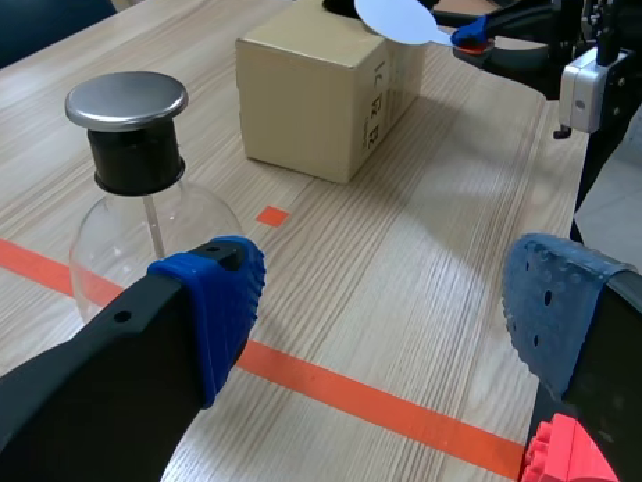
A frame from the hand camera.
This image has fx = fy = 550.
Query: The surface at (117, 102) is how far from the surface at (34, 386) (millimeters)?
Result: 176 millimeters.
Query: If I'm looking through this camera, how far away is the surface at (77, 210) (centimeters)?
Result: 41.6 centimeters.
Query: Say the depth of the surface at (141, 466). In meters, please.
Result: 0.095 meters.
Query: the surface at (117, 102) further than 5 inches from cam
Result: Yes.
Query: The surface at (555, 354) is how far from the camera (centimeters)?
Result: 11.4 centimeters.
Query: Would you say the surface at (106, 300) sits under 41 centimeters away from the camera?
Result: Yes.
